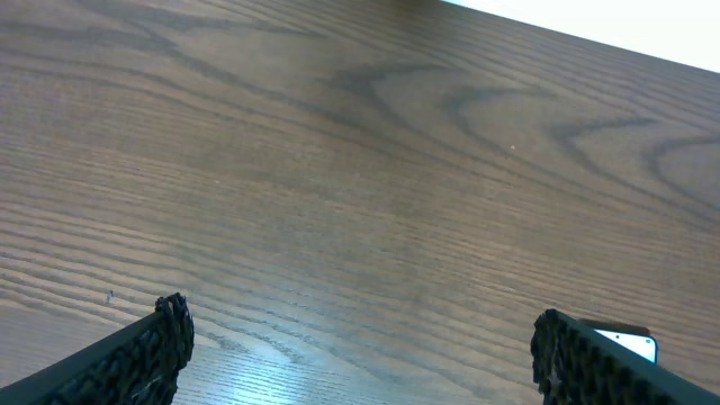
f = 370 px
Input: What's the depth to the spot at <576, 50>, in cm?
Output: 35.7 centimetres
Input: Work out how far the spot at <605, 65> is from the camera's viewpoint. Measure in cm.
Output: 35.8 centimetres
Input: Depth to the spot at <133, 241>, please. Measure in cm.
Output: 30.8 centimetres
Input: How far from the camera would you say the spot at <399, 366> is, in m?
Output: 0.315 metres
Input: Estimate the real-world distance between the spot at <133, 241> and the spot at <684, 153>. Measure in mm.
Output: 519 millimetres
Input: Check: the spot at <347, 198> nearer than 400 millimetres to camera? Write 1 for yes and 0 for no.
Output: 1
